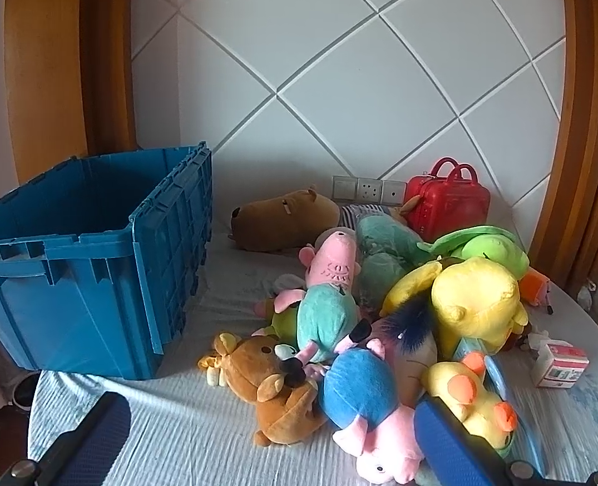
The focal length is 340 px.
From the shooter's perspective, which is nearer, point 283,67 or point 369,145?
point 283,67

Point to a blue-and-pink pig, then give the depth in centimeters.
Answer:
[367, 412], 37.1 centimeters

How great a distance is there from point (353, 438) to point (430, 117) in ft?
3.278

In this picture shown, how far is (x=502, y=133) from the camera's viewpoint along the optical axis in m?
1.039

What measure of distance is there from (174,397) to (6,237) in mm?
478

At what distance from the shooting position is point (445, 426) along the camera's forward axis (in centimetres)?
8.6

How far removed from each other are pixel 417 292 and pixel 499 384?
204 mm

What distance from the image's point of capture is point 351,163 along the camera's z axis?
1.081 m

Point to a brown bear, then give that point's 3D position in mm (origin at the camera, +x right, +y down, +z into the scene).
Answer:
[270, 384], at (-35, 178, 405)

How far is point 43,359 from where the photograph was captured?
1.564 feet

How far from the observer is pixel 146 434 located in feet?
1.376

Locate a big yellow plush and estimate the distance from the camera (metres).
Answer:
[478, 303], 0.464 metres

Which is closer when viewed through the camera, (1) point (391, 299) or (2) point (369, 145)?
(1) point (391, 299)

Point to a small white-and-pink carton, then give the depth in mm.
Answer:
[559, 365], 504 mm

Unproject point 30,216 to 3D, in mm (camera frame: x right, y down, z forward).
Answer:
(-591, -86, 594)

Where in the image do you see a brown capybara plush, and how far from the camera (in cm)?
(286,214), 89.8 cm

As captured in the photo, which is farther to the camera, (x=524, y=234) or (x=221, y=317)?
(x=524, y=234)

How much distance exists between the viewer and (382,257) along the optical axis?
639 millimetres

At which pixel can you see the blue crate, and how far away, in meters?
(86, 267), 0.385 meters

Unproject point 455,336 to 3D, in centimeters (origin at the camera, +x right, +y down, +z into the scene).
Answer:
(26.3, 14.6, 51.2)

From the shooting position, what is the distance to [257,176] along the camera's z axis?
3.538 ft

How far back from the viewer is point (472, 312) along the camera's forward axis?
18.42 inches

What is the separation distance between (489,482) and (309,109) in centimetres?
105.1
